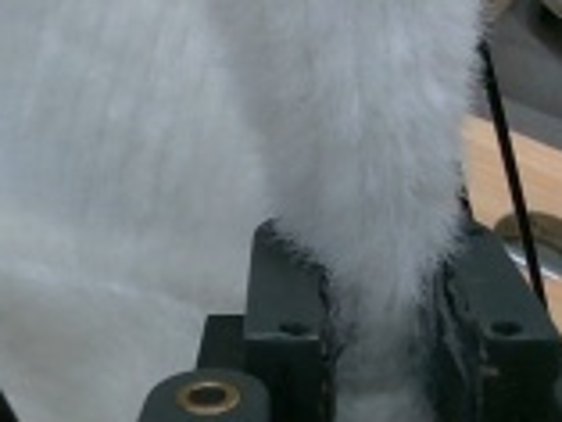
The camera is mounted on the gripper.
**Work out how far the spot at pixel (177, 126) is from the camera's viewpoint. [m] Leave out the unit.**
0.119

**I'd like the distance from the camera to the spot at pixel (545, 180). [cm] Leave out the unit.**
42.1

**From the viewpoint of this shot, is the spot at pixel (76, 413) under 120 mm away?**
no

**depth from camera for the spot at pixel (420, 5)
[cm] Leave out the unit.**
8.6

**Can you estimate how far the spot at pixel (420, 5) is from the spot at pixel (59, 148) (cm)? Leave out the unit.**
7.5

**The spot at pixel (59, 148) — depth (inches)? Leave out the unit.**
5.4

